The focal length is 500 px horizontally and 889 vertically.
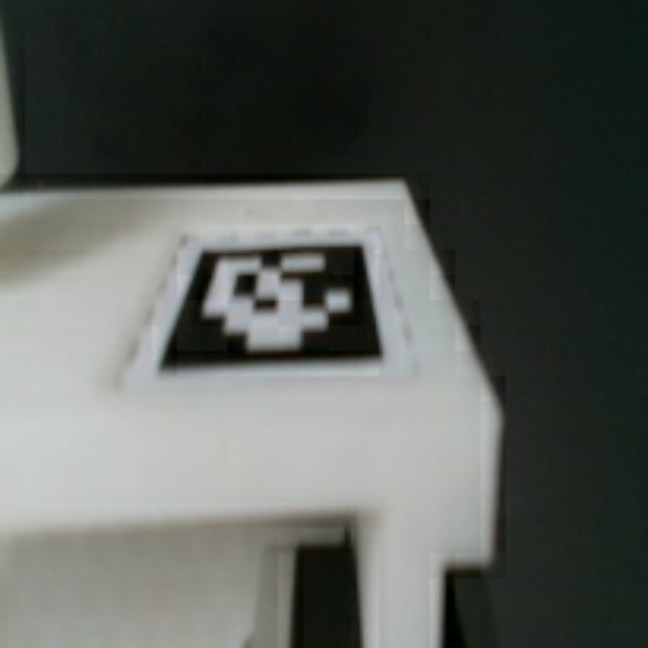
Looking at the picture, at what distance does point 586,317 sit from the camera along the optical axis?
0.449ft

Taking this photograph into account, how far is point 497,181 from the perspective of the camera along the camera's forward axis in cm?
12.8

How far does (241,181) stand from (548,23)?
78 mm

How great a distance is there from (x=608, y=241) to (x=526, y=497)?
0.048 metres

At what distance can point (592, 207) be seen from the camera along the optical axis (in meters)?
0.130

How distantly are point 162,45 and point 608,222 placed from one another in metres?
0.116

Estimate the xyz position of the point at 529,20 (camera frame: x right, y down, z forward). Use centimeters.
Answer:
(4.9, -4.1, 11.9)

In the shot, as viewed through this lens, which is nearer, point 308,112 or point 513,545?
point 308,112

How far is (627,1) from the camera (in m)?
0.118

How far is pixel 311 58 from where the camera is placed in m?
0.120

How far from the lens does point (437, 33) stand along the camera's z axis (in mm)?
119

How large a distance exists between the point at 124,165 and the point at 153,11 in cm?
2.3

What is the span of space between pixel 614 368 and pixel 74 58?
5.88 inches

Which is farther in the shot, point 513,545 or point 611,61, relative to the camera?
point 513,545

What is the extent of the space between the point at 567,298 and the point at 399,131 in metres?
0.054

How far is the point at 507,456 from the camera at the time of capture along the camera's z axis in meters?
0.147

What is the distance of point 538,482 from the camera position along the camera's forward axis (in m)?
0.149

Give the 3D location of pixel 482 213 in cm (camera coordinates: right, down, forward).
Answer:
(4.1, -1.6, 13.0)

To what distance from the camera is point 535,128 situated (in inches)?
4.91

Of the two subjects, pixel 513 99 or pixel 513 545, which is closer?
pixel 513 99

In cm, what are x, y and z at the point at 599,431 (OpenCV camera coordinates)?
(8.0, 1.8, 14.5)
